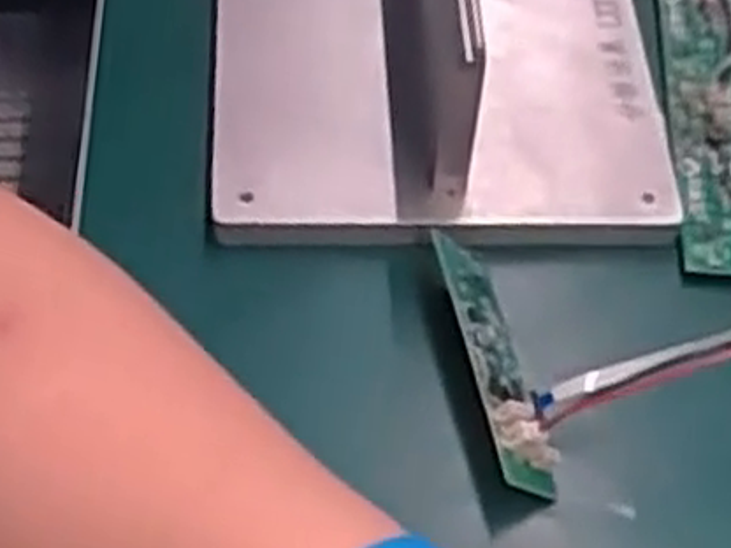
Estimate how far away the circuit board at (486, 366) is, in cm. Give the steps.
Edge pixels: (461, 244), (537, 500)
True size ≈ 7.2 cm
Size in pixels = √((537 - 461)² + (500 - 244)²) = 267 px
Focal length ≈ 1280 px
Depth = focal length × true size / size in pixels = 1280 × 7.2 / 267 = 34.5 cm
